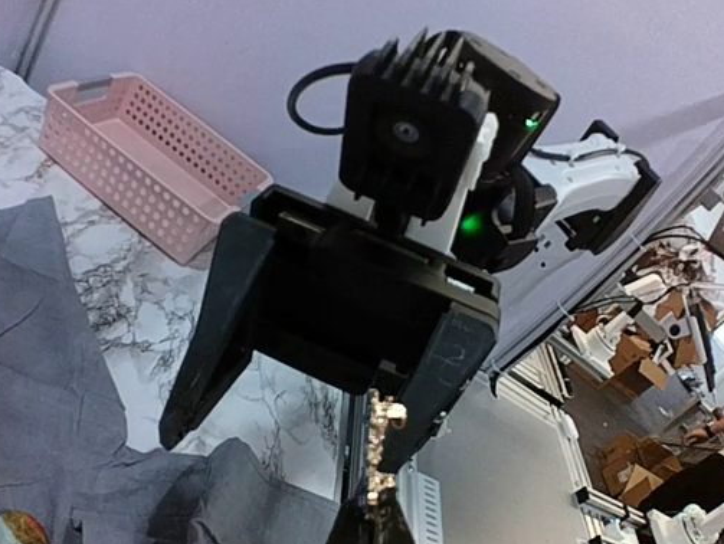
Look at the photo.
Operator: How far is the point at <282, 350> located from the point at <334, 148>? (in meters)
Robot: Roughly 0.566 m in a straight line.
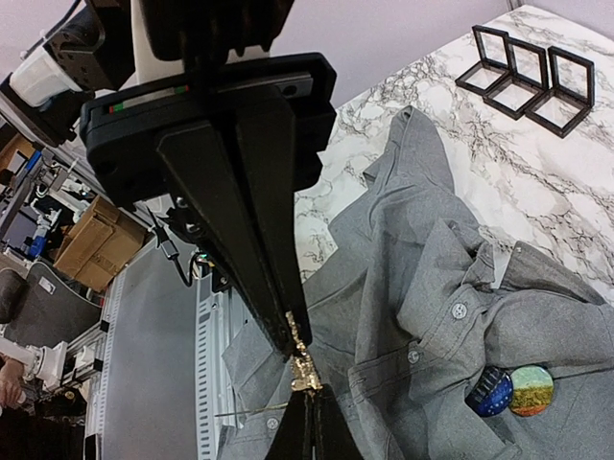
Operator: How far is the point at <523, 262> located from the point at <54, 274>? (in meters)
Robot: Roughly 1.810 m in a straight line.
